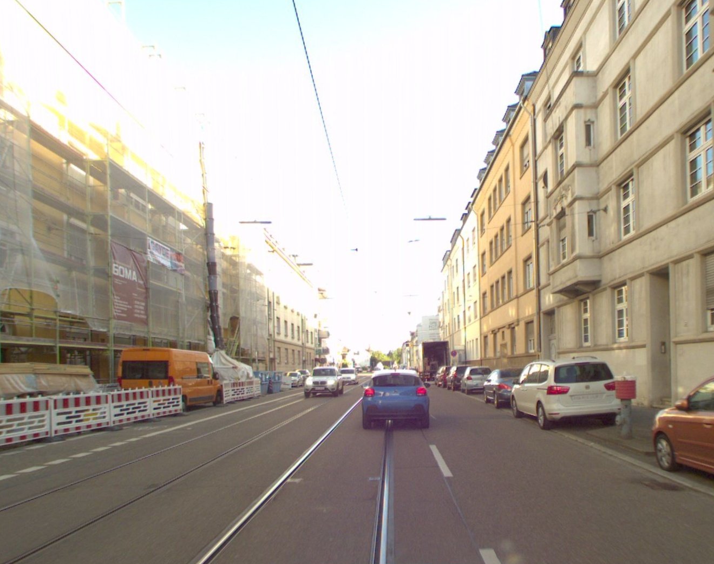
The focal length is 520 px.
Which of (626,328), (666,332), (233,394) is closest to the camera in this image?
(666,332)

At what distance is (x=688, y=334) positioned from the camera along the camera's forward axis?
42.5ft

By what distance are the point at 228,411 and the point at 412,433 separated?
33.5 ft

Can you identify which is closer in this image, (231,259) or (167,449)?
(167,449)

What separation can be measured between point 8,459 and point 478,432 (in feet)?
31.9

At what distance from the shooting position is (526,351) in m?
29.1

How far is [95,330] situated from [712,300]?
22061 mm

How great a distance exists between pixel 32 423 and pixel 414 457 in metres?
9.75

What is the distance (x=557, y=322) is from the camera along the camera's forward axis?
23.5m

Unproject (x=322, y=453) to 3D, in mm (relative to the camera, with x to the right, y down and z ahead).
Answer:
(-607, 3096, 9281)

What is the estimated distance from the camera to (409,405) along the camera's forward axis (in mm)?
12152

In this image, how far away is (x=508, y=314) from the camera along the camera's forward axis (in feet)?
109

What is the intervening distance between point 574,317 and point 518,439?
12.4 meters

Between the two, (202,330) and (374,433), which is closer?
(374,433)

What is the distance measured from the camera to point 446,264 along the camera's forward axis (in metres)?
69.1

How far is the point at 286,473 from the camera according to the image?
7.62 m

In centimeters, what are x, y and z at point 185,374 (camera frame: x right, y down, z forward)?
(-636, 348, 1987)

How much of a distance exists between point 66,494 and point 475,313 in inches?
1734

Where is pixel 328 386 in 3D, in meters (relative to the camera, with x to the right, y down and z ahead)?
(-1.50, 5.73, 28.62)

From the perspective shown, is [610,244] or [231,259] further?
[231,259]

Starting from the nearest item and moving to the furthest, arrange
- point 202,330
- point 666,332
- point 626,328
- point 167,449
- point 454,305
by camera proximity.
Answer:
point 167,449 → point 666,332 → point 626,328 → point 202,330 → point 454,305

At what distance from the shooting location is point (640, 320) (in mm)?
15591

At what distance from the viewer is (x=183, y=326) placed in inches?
1057
